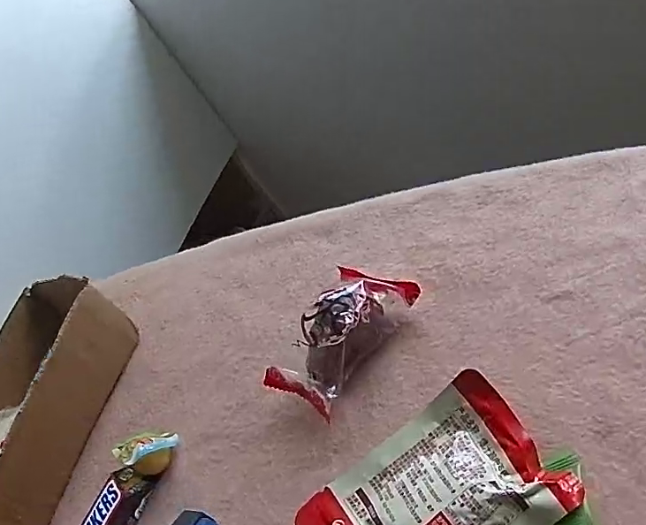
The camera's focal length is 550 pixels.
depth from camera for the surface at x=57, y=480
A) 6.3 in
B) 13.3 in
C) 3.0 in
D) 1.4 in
B)
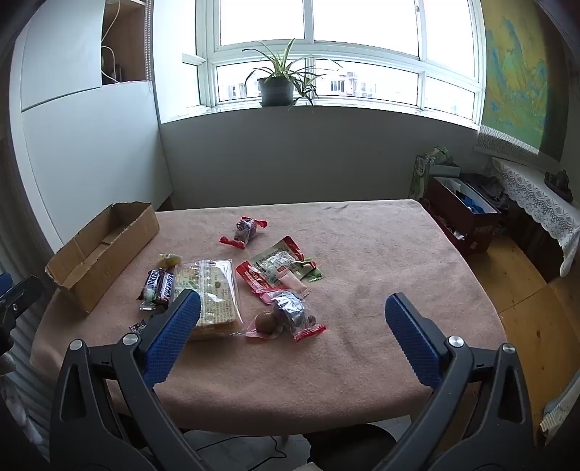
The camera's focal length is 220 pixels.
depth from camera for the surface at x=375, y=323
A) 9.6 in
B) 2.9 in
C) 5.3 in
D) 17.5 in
A)
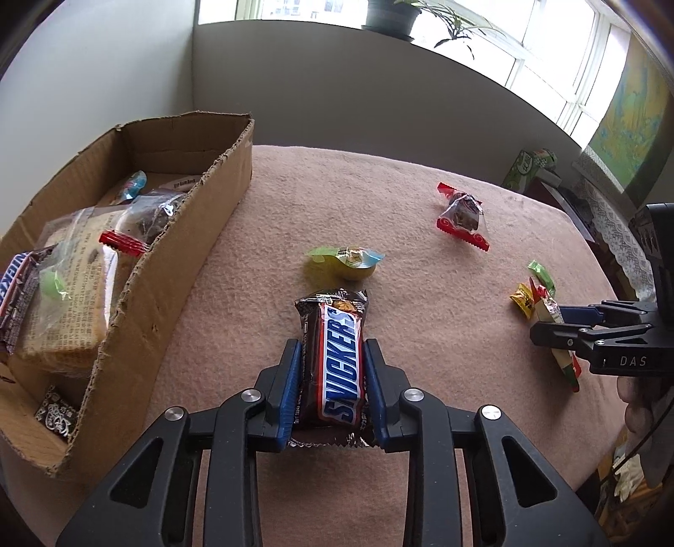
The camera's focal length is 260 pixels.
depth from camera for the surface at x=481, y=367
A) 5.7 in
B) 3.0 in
A)
